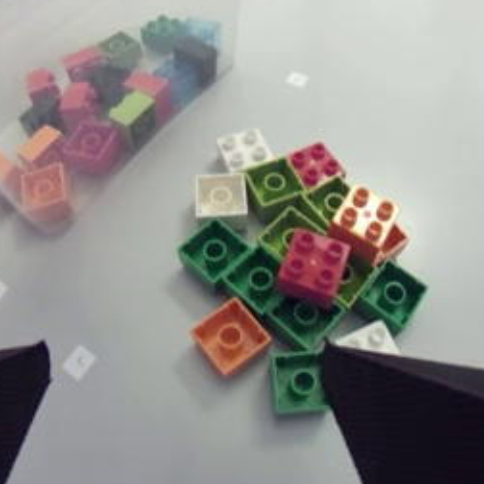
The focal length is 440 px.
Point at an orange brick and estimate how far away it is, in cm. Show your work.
Position in the image: (231, 337)
Edges: (205, 357), (256, 319)
Size in pixels = √((256 - 205)² + (357 - 319)²) = 64 px
Real size ≈ 3.4 cm
Depth = focal length × real size / size in pixels = 440 × 3.4 / 64 = 23.4 cm
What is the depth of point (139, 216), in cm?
29.8
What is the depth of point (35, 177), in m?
0.248
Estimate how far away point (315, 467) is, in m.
0.205
